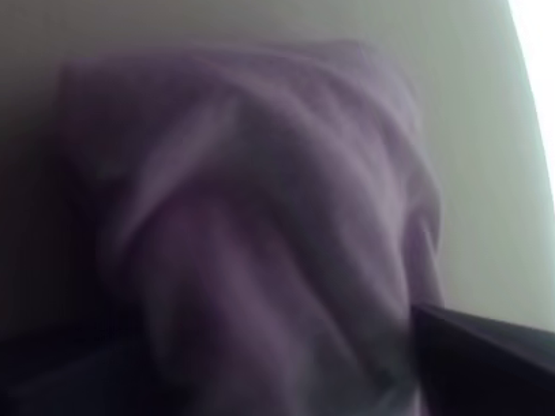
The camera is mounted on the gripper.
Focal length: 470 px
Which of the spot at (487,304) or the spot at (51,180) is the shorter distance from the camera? The spot at (51,180)
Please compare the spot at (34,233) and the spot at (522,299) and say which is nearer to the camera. The spot at (34,233)
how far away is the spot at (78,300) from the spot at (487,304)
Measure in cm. Around 21.8 cm
